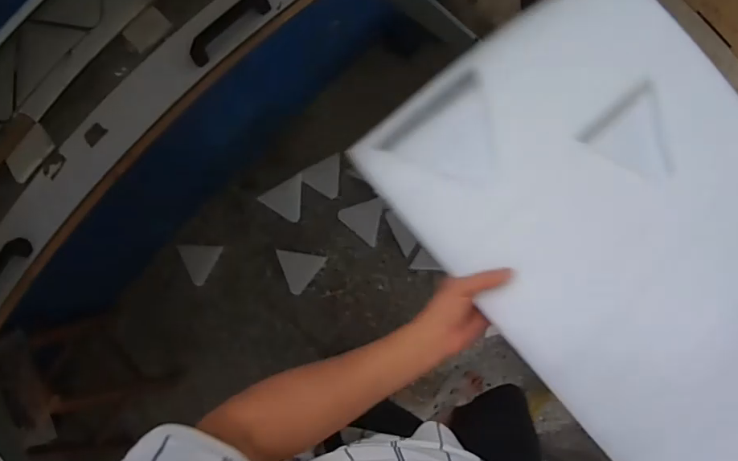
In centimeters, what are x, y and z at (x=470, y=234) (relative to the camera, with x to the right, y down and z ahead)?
(11.7, 0.5, 56.5)

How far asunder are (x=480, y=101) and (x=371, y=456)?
435 millimetres

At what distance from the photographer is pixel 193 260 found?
5.073 ft

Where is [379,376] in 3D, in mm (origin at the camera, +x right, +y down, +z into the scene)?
(8, 155, 511)

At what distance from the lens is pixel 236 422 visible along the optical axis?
42.7 cm

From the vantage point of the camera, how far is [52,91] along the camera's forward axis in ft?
2.044

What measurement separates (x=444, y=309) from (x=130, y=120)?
0.504m

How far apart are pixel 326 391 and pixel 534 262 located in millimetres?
276

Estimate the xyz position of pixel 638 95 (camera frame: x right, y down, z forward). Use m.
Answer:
(0.361, -0.183, 0.578)

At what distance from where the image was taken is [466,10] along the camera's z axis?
1.672 m

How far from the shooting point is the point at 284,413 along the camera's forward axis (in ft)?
1.478

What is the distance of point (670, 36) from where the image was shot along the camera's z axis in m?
0.584

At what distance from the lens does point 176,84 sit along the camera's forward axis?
2.145 feet

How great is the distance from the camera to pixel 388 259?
155.1 cm

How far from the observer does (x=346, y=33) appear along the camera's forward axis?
1.600m
